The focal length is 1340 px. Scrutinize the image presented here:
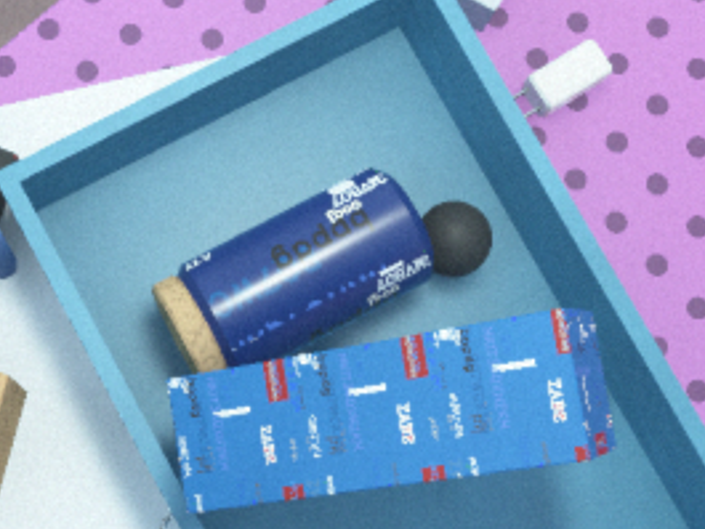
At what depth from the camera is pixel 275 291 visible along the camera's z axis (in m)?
0.689

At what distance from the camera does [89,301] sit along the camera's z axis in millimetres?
746

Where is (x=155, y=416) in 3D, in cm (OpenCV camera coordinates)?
(-10.9, 8.4, 73.8)

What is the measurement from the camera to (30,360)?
73.8 cm

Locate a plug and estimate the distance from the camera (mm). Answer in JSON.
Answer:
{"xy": [565, 78], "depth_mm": 788}

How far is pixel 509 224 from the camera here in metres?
0.786

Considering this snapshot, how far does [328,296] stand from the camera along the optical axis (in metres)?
0.698

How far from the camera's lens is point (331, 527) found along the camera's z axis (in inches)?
29.11

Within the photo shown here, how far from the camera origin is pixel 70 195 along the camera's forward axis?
756mm

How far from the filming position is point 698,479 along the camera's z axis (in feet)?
2.355

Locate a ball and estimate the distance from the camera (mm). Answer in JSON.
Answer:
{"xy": [458, 237], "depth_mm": 737}
